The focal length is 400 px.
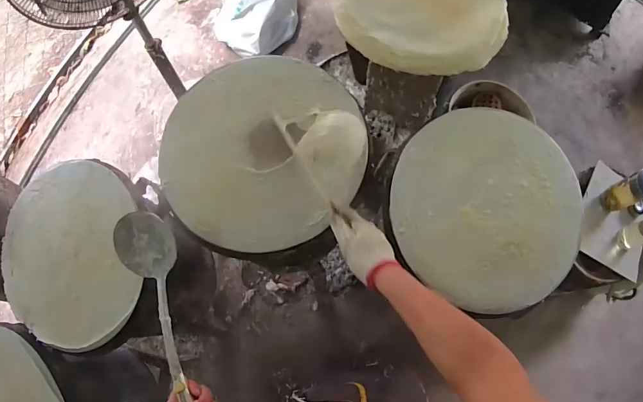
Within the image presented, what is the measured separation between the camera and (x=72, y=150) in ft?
5.230

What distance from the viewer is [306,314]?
1.393 m

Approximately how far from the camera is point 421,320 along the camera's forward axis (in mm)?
459

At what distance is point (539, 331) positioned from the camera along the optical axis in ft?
4.166

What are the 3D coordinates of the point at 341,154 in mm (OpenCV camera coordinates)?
(35, -84, 702)

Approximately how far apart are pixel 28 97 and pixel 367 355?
2272 mm

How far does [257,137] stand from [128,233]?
0.291 meters

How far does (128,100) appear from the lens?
1680 millimetres

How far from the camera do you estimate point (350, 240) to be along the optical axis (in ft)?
1.894

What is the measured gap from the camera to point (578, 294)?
137.7 cm

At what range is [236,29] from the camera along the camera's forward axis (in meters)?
1.640

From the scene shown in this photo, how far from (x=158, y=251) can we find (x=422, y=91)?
0.731 meters

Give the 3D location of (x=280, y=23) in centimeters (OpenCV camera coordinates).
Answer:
(-19.9, -80.9, 168.3)

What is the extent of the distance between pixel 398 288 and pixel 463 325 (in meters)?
0.107

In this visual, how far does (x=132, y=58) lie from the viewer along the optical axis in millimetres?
1775

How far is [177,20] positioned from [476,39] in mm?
1685

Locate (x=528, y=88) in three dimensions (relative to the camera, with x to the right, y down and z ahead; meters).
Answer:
(0.977, -0.505, 1.622)

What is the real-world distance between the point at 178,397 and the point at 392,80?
2.697 feet
